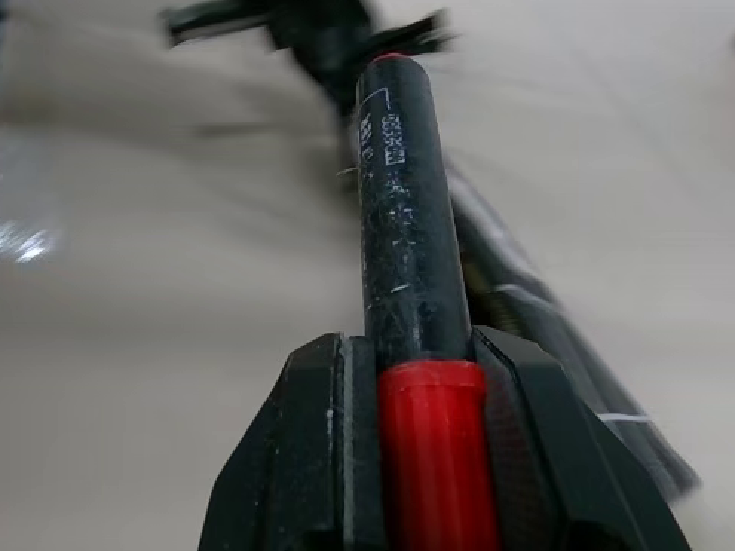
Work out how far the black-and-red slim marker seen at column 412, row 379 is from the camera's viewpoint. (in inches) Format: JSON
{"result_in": 3.2}

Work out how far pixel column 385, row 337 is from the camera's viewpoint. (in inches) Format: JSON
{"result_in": 3.6}

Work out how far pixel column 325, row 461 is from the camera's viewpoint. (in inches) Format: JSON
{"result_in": 2.5}

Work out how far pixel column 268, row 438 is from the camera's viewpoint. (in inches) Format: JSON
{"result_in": 2.7}

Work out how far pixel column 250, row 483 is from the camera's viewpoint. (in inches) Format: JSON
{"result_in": 2.5}

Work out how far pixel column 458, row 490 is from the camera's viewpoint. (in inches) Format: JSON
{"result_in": 2.8}

